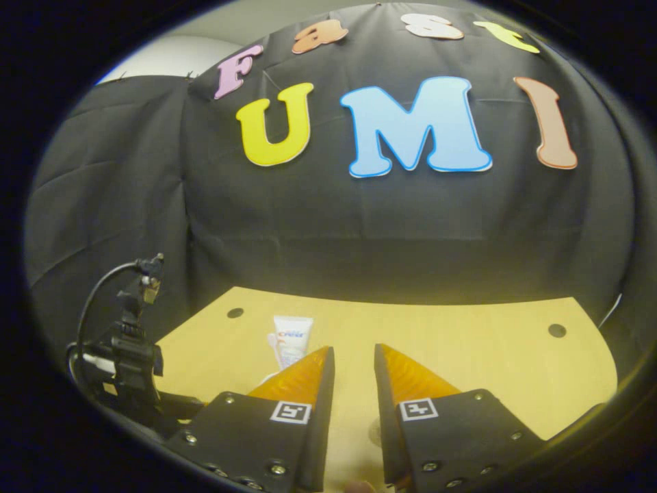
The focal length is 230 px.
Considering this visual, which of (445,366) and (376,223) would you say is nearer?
(445,366)

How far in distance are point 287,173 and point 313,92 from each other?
31.0cm

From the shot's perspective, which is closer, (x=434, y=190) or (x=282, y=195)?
(x=434, y=190)

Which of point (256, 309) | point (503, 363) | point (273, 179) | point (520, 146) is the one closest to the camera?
point (503, 363)

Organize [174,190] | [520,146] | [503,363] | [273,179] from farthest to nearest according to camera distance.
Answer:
1. [174,190]
2. [273,179]
3. [520,146]
4. [503,363]

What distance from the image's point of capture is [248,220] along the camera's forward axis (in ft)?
2.388

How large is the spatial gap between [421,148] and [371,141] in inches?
5.17

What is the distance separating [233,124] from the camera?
25.31 inches

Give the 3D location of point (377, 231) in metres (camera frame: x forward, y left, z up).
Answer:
(0.559, -0.126, 0.046)

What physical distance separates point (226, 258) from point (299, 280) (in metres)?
0.338

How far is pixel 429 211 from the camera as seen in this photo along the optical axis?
0.476 meters

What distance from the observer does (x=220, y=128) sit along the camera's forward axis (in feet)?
2.183

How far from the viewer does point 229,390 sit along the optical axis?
29.4 cm

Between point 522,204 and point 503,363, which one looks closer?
point 503,363

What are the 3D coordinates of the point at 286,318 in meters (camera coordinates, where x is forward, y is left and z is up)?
(0.251, 0.053, -0.098)

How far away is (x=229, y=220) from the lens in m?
0.758

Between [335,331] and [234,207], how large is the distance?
1.921ft

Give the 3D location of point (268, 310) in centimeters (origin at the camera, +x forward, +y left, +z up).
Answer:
(56.4, 16.7, -19.6)

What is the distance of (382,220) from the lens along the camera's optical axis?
21.39 inches

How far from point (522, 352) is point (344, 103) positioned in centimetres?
79.8

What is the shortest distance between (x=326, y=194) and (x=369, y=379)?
51.7 centimetres

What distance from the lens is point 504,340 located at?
300mm

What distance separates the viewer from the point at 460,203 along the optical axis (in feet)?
1.399
